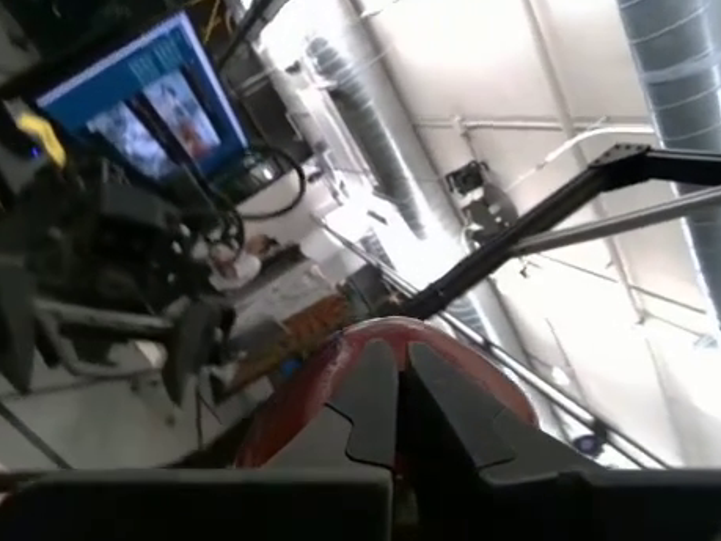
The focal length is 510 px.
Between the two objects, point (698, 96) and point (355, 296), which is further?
point (355, 296)

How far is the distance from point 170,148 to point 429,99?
2.800 metres

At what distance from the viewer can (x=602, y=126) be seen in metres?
2.566

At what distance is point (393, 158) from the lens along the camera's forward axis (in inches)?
173.07

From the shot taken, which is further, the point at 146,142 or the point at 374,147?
the point at 374,147

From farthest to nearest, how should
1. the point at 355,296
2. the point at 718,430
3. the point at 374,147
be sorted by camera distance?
the point at 355,296 > the point at 374,147 > the point at 718,430

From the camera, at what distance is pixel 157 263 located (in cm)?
37.1

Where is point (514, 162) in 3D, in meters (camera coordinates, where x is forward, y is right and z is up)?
(3.427, 1.021, 0.716)

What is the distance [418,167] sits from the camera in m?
4.399

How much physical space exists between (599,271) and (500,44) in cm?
151.8

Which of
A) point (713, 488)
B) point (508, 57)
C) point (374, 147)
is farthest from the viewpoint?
point (374, 147)

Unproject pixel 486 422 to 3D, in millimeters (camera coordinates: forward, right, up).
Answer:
(69, 17, -21)

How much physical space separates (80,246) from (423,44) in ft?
11.710

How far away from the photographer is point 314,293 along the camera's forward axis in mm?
5244

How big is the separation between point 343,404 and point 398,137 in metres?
4.377

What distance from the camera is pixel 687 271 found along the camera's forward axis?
267.0cm

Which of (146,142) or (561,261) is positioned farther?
(561,261)

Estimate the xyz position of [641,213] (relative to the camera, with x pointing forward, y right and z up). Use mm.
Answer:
(635, 346, 71)

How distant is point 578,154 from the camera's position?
9.413 ft

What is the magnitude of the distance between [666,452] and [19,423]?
4.096m

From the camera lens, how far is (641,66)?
165.1cm

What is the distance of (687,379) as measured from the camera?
3.100 meters

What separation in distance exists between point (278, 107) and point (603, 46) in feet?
10.995
